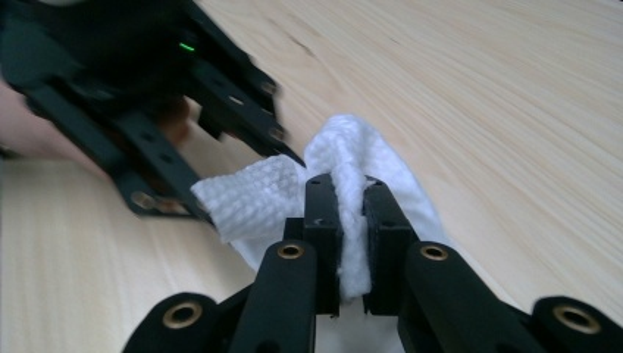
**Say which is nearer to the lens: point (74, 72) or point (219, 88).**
point (74, 72)

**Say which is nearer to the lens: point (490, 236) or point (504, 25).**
point (490, 236)

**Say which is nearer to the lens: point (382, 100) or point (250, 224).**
point (250, 224)

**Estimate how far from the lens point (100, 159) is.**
about 10.9 cm

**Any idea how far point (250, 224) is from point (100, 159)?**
about 5.8 cm

